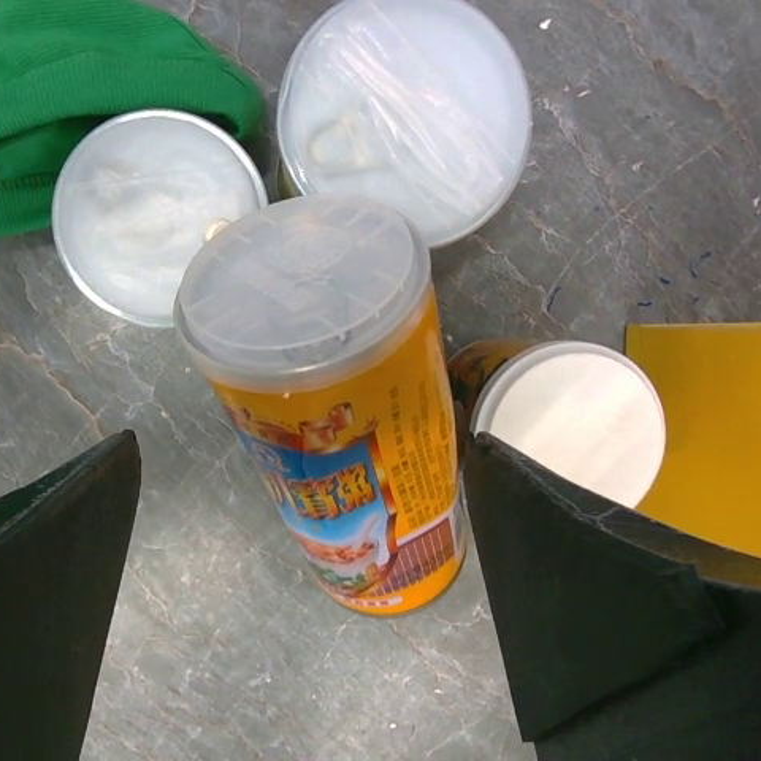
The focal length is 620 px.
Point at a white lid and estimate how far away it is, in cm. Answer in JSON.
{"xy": [154, 181], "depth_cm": 19.2}
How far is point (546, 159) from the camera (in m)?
0.267
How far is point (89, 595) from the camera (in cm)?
11.5
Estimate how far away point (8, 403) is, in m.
0.264
